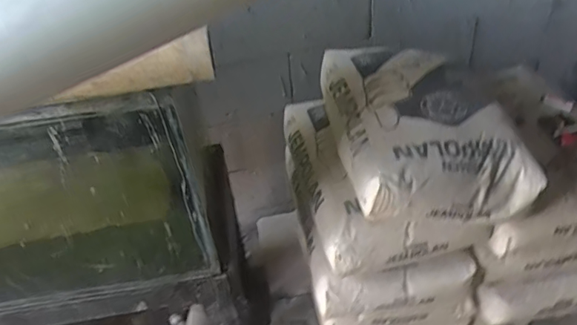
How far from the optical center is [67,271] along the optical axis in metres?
1.018

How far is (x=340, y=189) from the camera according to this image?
118.6cm

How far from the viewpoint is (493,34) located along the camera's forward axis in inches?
63.85

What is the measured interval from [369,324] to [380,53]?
2.246ft

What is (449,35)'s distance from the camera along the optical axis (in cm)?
158.0

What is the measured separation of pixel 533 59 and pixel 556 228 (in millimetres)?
809

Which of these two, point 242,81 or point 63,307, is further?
point 242,81

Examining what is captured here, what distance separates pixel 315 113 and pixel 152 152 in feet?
2.079

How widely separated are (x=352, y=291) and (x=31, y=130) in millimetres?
727

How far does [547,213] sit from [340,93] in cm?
53.1

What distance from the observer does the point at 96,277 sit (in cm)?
105.1

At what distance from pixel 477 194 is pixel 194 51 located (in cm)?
62.1

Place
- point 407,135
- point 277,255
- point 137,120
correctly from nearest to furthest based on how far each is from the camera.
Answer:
point 137,120 → point 407,135 → point 277,255

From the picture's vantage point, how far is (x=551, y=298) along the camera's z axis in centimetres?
127.3

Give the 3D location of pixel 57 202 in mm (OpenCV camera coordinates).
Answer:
(-404, 71, 904)

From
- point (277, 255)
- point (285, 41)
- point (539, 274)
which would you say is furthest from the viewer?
point (277, 255)

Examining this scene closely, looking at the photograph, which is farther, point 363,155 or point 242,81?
point 242,81

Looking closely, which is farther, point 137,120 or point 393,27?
point 393,27

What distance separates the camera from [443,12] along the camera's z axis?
1.538 meters

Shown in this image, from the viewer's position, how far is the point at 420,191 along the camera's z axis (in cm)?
99.6

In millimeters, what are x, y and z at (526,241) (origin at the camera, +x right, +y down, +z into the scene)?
(523, 174, 1139)

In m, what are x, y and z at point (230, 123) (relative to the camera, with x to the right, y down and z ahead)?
(-0.185, -0.124, 1.641)

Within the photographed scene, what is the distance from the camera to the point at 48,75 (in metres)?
0.486
